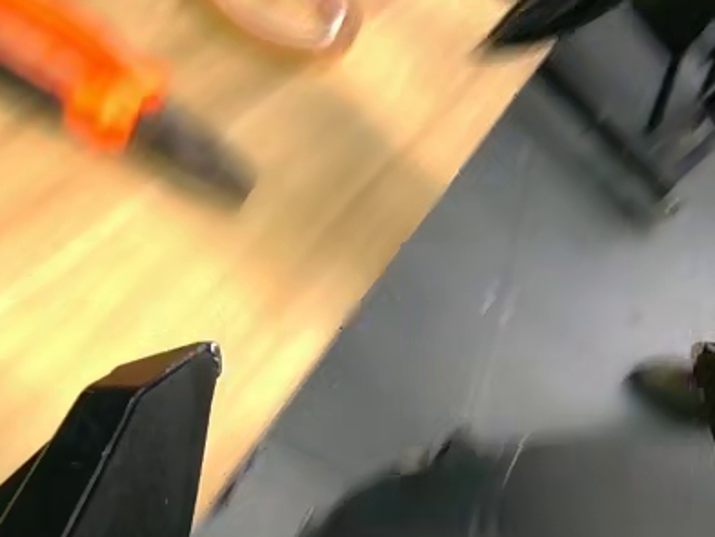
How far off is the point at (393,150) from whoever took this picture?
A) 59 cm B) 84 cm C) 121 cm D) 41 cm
D
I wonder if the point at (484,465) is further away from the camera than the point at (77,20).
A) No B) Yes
B
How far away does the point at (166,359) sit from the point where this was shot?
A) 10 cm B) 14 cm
A
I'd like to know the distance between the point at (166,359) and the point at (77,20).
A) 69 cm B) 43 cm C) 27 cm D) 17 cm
C
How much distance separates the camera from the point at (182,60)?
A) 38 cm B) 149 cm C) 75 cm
A
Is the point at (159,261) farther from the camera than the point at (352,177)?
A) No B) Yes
A
